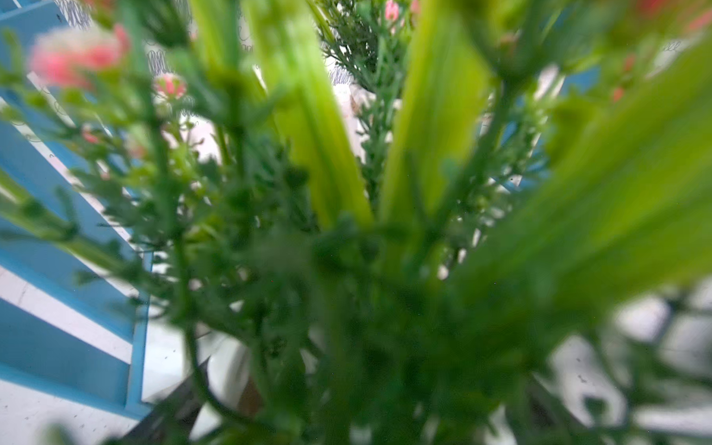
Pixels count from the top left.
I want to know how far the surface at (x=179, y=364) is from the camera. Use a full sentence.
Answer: The depth of the surface at (x=179, y=364) is 5.5 in.
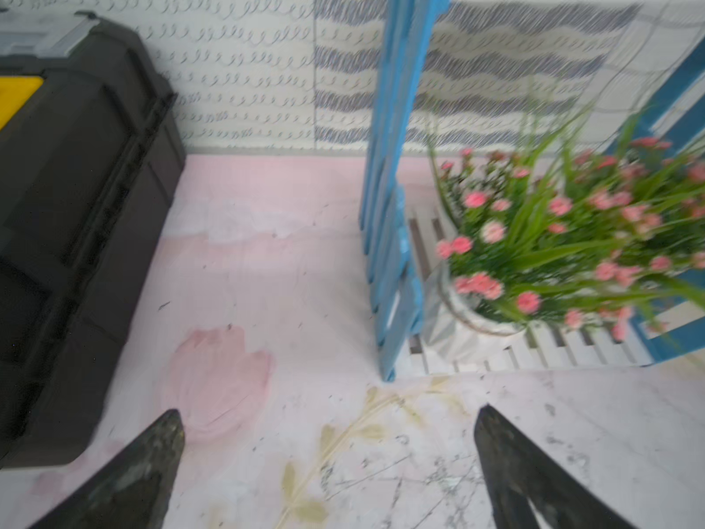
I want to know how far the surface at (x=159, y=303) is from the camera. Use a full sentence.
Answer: The depth of the surface at (x=159, y=303) is 13.0 in.
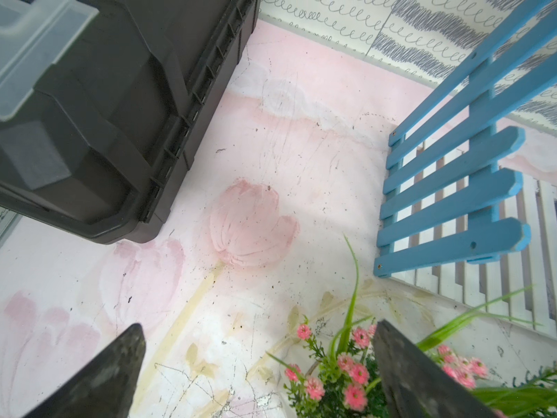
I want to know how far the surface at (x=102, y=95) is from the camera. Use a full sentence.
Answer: The depth of the surface at (x=102, y=95) is 4.9 in.
